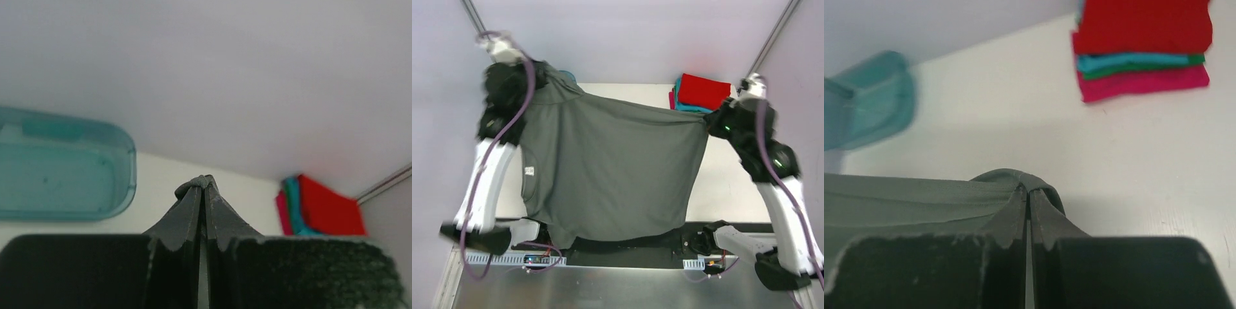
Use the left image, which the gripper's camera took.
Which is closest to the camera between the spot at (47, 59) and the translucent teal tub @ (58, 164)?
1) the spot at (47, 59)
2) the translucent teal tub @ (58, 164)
1
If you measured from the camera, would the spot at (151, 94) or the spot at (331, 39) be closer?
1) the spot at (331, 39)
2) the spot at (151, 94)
1
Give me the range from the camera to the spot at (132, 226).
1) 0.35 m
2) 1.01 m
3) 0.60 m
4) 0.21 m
3
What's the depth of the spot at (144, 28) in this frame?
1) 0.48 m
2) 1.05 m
1
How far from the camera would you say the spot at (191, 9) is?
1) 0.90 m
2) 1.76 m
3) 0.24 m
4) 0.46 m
4
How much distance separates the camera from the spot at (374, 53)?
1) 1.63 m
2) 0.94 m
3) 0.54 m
3
